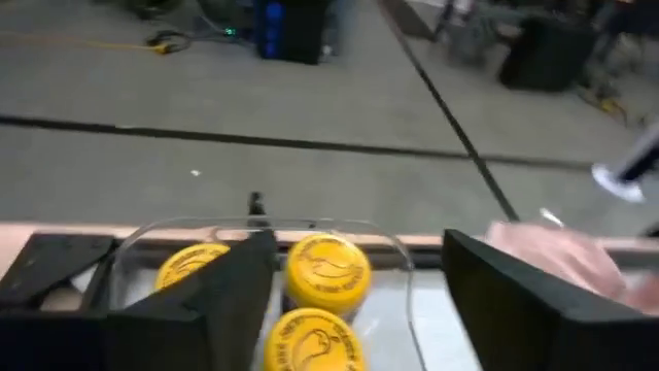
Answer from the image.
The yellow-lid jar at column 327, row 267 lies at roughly 0.195 metres from the camera.
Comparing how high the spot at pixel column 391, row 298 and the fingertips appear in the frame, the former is lower.
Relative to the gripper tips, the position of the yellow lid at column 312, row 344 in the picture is lower.
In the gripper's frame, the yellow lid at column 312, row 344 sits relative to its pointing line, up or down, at 0.071 metres down.
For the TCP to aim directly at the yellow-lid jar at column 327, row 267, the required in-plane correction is 0.013 metres left and 0.055 metres down.
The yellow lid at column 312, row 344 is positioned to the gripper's left.
